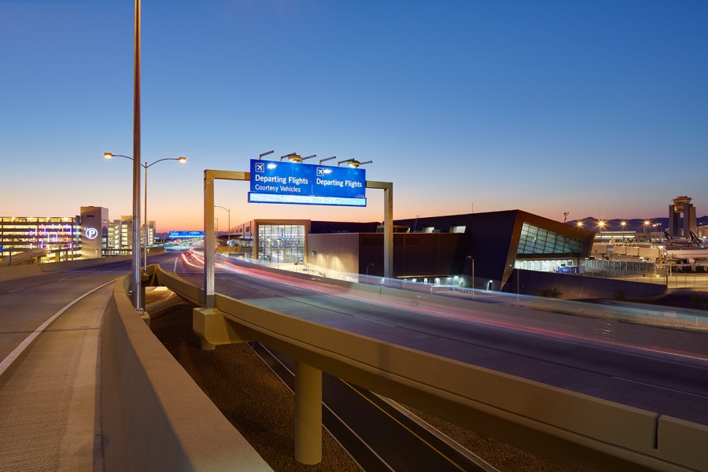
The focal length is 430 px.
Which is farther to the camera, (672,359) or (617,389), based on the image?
(672,359)

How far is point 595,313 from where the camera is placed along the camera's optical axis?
19750mm

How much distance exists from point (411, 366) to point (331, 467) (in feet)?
50.6

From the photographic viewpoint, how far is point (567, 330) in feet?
49.0

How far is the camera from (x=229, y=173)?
18.8 meters

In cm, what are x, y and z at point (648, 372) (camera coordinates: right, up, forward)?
(692, -321, 1014)

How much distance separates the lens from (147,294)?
212 ft

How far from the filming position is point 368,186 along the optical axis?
24.1 meters

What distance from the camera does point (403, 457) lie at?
23281 millimetres

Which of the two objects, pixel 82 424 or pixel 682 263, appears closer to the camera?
pixel 82 424

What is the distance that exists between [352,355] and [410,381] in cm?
207

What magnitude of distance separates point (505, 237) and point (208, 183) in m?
50.1

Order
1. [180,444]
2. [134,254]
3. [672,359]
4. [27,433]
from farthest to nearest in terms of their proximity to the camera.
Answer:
[134,254], [672,359], [27,433], [180,444]

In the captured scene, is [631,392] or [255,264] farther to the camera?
[255,264]

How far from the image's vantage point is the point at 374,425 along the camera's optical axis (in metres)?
26.7

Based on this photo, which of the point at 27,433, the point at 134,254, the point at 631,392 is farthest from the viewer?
the point at 134,254

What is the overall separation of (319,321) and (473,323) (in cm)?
606

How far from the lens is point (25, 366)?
415 inches

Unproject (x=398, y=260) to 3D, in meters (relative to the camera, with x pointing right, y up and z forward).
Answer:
(6.42, -3.58, 62.41)

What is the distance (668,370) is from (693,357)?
1.89m

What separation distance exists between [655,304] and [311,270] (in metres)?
55.0

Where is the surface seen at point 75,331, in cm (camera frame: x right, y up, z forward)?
(-982, -337, 1520)

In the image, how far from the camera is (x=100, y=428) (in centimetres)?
720
